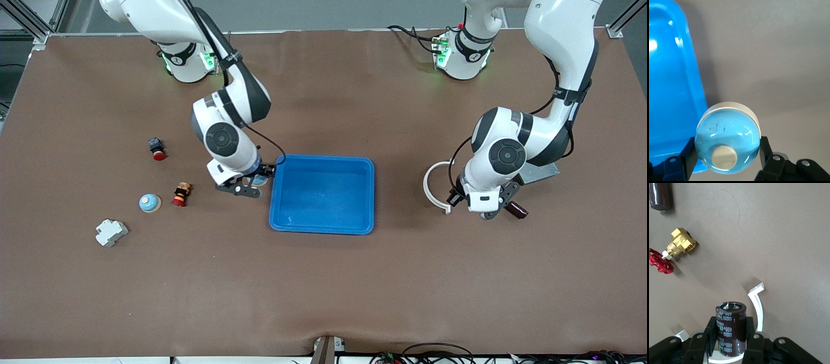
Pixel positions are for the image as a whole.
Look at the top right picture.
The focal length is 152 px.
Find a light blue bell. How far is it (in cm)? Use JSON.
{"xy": [727, 139], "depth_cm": 12.0}
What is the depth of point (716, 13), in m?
0.21
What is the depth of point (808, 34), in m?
0.22
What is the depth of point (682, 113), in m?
0.24
